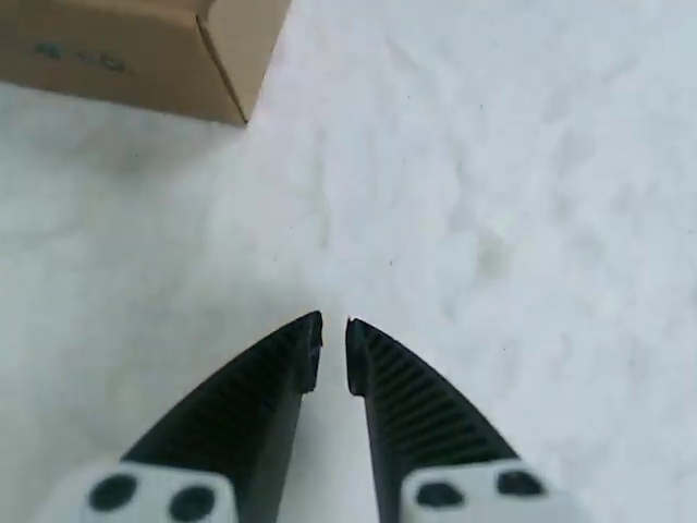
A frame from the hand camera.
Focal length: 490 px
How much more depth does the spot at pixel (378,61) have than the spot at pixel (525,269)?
2.6 centimetres
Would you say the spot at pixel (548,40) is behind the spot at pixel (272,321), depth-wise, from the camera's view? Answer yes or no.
Yes
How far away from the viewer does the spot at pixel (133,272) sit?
17.3 centimetres
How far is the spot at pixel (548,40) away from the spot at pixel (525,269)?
9.4 centimetres
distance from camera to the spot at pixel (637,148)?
17.9 centimetres
